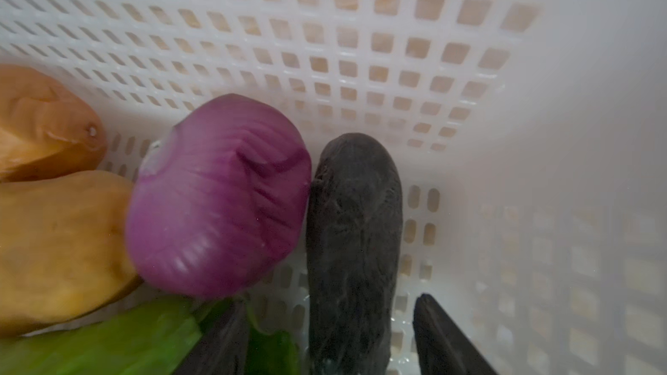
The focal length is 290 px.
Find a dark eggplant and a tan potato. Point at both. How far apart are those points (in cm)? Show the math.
Dark eggplant: pixel (354, 202), depth ≈ 10.9 cm
Tan potato: pixel (32, 261), depth ≈ 10.2 cm
Difference across the image ≈ 11.7 cm
Depth difference = 10.9 − 10.2 = 0.7 cm
Total distance = √(difference across the image² + depth difference²) = √(11.7² + 0.7²) = 11.7 cm
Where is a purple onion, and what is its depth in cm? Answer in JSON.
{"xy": [216, 215], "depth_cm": 8.6}
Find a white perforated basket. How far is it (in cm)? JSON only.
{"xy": [527, 41], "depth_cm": 7.6}
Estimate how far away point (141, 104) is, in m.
0.154
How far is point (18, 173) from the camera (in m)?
0.126
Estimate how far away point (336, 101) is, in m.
0.120
